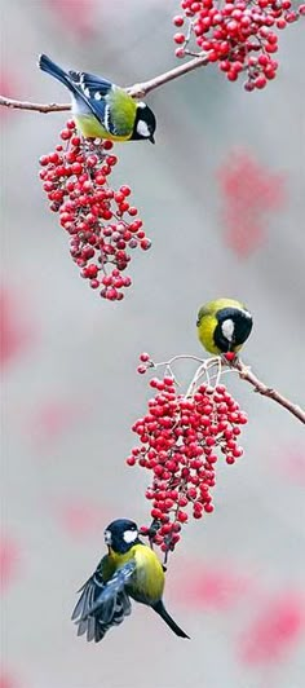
Question: Next: overall length of the hanging berry cluster located at <184, 450>.
Answer: approx. 0.17m

Question: is the hanging berry cluster located at <184, 450> over 0.039m wide
Return a boolean.
Answer: true

